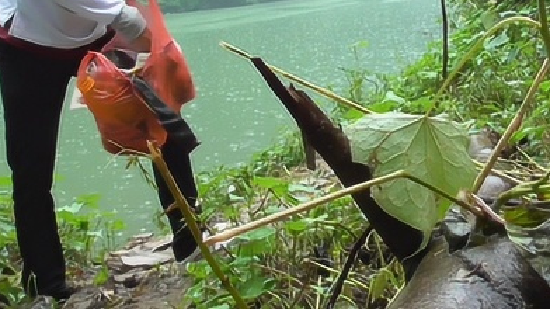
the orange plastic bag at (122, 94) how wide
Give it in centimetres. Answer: about 34.9 cm
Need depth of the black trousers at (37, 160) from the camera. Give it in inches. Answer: about 126.5 in
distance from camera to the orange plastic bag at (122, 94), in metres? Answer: about 3.070 m
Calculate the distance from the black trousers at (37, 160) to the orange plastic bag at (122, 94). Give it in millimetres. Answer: about 416 mm
